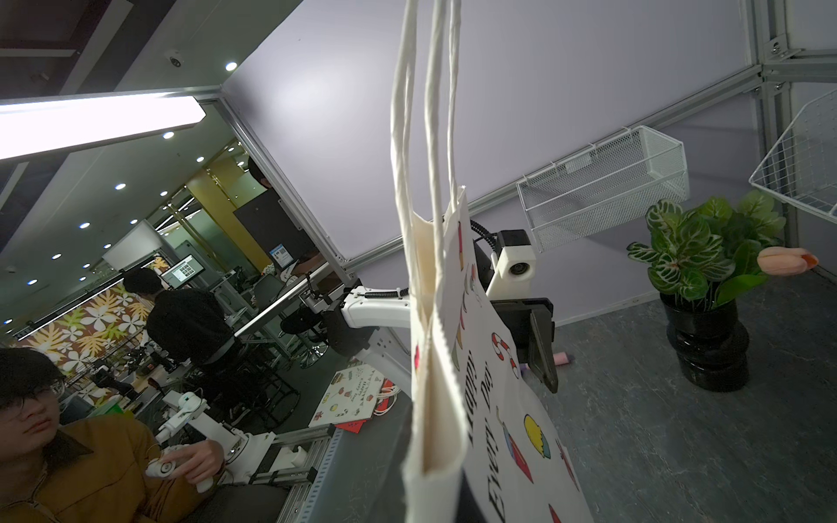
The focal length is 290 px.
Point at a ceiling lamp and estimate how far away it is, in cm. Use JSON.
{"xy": [111, 124], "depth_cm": 50.6}
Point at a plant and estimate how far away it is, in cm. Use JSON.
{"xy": [707, 242], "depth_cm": 41.0}
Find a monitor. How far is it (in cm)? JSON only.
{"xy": [187, 267], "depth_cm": 300.6}
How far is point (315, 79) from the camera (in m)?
0.681
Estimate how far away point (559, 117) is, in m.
0.625
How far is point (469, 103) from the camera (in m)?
0.646
